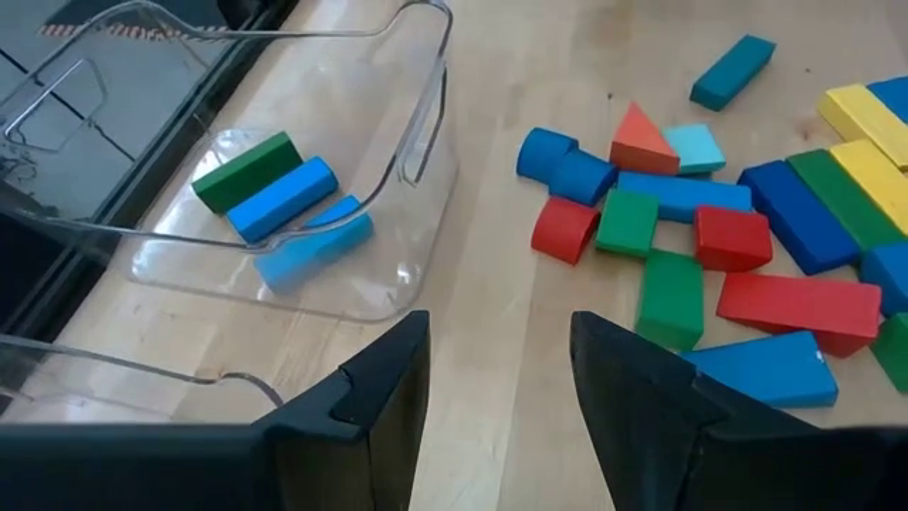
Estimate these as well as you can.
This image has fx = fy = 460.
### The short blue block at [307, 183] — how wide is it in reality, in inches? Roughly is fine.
About 1 inch

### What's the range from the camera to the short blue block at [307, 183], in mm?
About 311 millimetres

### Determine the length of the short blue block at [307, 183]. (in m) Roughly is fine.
About 0.07 metres

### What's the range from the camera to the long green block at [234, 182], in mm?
About 321 millimetres

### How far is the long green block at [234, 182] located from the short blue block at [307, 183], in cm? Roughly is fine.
About 6 centimetres

